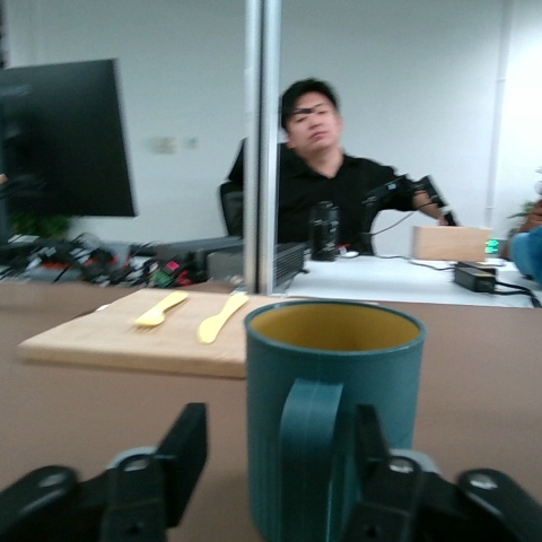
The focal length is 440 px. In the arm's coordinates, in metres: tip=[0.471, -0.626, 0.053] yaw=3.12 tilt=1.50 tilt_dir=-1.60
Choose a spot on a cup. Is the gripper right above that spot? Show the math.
Cup: pixel (333, 384)
Going straight down, the gripper lands at: (279, 479)
Gap right in the image ≈ 0.019 m
Gap up in the image ≈ 0.001 m
Image right, in the arm's axes = (cos(yaw), sin(yaw)) = (cos(3.12), sin(3.12)) = (-1.000, 0.022)
Image up, in the arm's axes = (-sin(yaw), cos(yaw)) = (-0.022, -1.000)
Move = gap right × image right + gap up × image up = 0.019 × (-1.000, 0.022) + 0.001 × (-0.022, -1.000) = (-0.019, -0.001) m
Goal = tip + move = (0.471, -0.626) + (-0.019, -0.001) = (0.452, -0.627) m
Length of the move = √((-0.019)² + (-0.001)²) = 0.019 m
Lined up (within 0.02 m)? 0.019 < 0.02, so yes
